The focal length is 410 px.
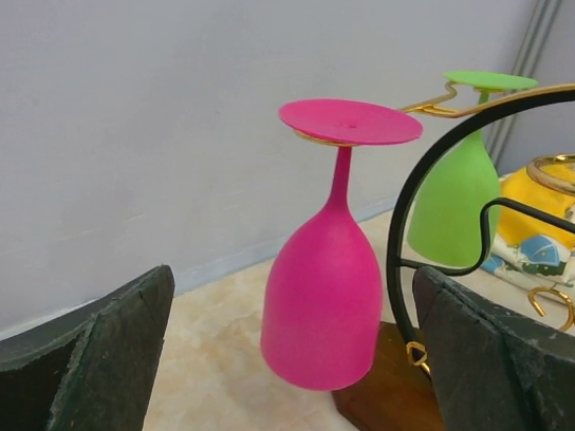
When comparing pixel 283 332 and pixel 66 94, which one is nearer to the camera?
pixel 283 332

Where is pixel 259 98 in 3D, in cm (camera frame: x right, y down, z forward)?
(-3.1, -12.8, 45.6)

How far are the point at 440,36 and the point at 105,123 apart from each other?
49.2 cm

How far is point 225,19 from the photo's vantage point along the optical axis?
39.1cm

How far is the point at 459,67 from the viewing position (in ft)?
2.214

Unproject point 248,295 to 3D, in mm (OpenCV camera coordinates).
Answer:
(-44, 91, 469)

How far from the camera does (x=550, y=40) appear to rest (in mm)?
756

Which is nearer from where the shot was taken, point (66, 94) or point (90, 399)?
point (90, 399)

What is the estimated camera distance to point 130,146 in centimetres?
38.7

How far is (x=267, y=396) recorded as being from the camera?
35.5 cm

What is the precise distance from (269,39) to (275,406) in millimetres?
355

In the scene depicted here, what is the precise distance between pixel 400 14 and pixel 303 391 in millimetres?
469

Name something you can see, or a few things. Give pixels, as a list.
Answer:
- pink wine glass [322,299]

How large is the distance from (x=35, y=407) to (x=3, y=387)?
1.0cm

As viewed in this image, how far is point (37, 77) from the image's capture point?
0.315 meters

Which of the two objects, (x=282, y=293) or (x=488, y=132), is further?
(x=488, y=132)

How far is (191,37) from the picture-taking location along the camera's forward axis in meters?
0.378

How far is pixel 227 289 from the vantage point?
0.473 m
